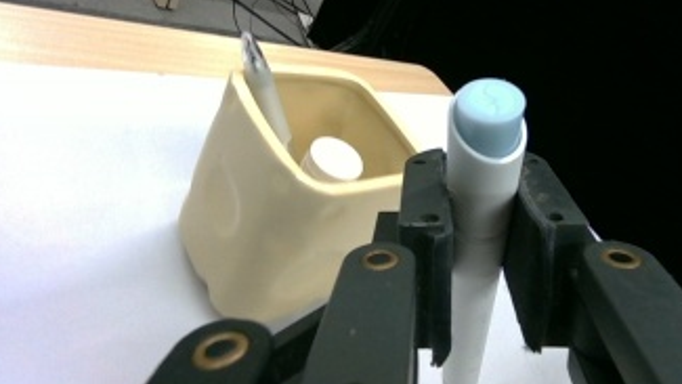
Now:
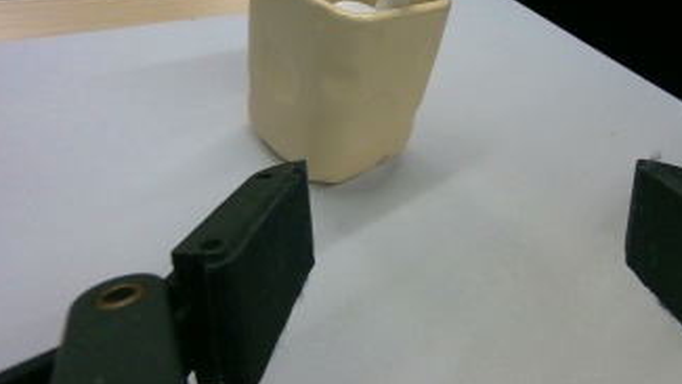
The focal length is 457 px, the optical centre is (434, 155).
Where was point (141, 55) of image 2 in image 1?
[85, 108]
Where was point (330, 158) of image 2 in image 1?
[252, 304]
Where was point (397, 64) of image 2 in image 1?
[354, 229]
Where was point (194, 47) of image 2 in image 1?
[149, 110]
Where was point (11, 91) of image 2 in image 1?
out of view
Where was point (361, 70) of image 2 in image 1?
[311, 236]
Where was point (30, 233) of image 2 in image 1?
out of view
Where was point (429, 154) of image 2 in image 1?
hidden
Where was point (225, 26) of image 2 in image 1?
[193, 91]
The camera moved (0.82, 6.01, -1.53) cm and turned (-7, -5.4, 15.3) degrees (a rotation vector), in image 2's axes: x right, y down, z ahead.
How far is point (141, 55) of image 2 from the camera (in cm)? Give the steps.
Match in image 1: (85, 108)
Lens distortion: small
Corrected for the turn = (85, 108) rotated by (7, 5.4, -15.3) degrees = (139, 140)
Parallax in y = 140 − 55 = 85 px
Pixels from centre = 140 − 155 = -15 px
Depth = (focal length × move down − pixels from centre × move ahead) / parallax = (457 × 6.01 − (-15) × (-1.53)) / 85 = (2746.57 − 22.95) / 85 = 2723.62 / 85 = 32.0 cm
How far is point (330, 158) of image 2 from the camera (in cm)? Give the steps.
Match in image 1: (252, 304)
Lens distortion: small
Corrected for the turn = (252, 304) rotated by (7, 5.4, -15.3) degrees = (340, 276)
Parallax in y = 276 − 158 = 118 px
Pixels from centre = 276 − 155 = 121 px
Depth = (focal length × move down − pixels from centre × move ahead) / parallax = (457 × 6.01 − 121 × (-1.53)) / 118 = (2746.57 − (-185.13)) / 118 = 2931.7 / 118 = 24.8 cm
